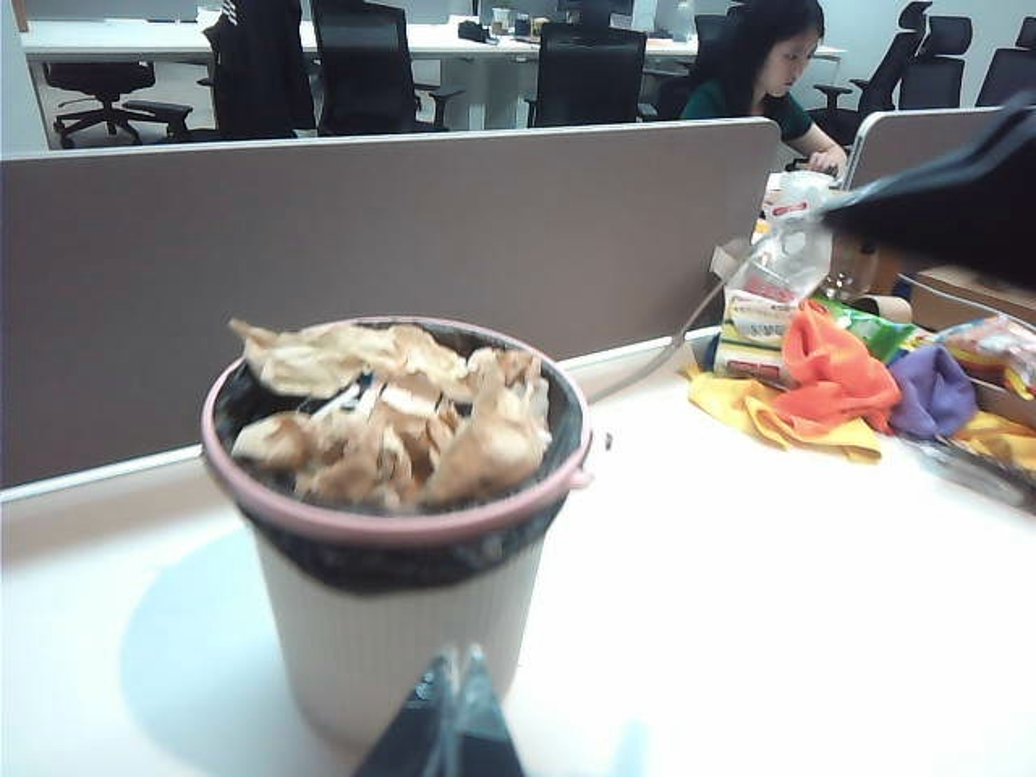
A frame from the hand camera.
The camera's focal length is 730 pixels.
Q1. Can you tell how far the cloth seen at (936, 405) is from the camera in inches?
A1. That's 38.7 in.

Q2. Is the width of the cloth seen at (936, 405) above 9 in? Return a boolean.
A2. false

